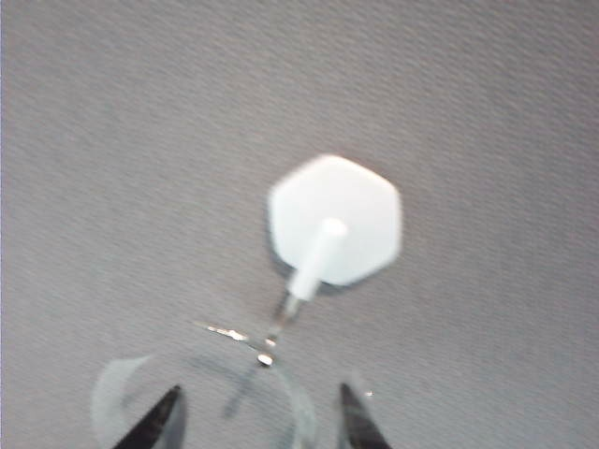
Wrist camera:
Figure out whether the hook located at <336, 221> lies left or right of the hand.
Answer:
My answer: right.
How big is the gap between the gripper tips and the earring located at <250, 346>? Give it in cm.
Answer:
2.9 cm.
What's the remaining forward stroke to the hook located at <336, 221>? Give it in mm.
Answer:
27 mm or so.
